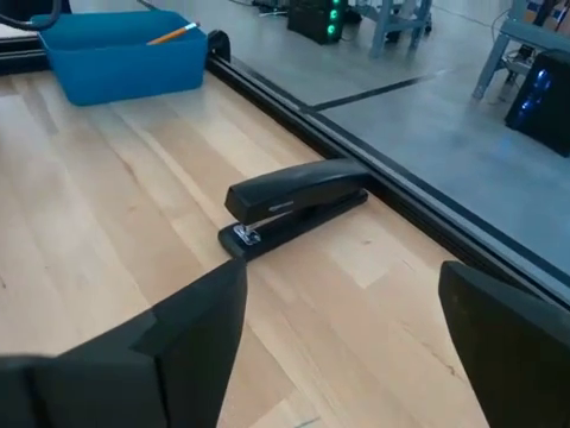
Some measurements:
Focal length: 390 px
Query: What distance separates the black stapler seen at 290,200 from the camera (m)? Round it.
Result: 0.32 m
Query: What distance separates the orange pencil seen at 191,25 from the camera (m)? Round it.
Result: 0.53 m
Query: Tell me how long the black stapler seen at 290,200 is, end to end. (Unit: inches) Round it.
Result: 6 in
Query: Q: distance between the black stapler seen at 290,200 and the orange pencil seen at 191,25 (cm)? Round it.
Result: 36 cm
